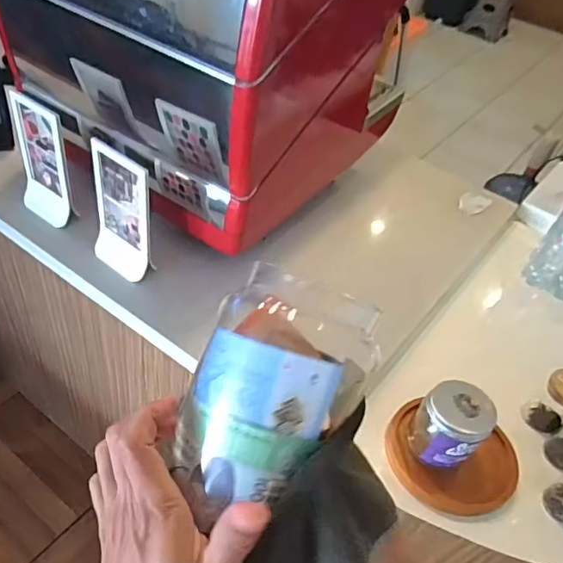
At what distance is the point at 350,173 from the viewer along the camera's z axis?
119.3 cm

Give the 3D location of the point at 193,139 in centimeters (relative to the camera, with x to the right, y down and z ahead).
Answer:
(-15.3, -22.0, 89.3)

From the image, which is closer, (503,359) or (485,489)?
(485,489)

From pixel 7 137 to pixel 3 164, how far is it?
2.18 inches

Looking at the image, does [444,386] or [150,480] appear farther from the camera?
[444,386]

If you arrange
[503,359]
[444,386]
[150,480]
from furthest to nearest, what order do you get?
1. [503,359]
2. [444,386]
3. [150,480]

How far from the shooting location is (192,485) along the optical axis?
10.71 inches

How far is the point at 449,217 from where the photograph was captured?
1191 millimetres

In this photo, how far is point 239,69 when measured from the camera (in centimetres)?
68.3

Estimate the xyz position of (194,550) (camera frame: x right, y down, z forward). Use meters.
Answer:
(-0.045, 0.141, 0.245)

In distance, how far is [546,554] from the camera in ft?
2.265

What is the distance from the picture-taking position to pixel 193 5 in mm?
691

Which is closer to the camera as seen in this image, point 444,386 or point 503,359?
point 444,386

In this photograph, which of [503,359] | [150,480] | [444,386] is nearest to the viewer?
[150,480]

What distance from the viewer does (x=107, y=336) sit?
3.269 feet

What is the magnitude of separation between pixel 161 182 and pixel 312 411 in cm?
74.1

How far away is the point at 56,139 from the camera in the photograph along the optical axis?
0.843 meters

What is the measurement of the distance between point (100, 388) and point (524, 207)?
1023 millimetres

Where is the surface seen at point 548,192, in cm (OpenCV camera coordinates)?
(56.2, -16.8, 128.5)

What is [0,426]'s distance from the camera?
4.910ft

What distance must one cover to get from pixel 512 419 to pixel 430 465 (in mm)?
208

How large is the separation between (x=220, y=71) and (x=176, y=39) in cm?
7.4

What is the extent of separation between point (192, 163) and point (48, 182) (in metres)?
0.261
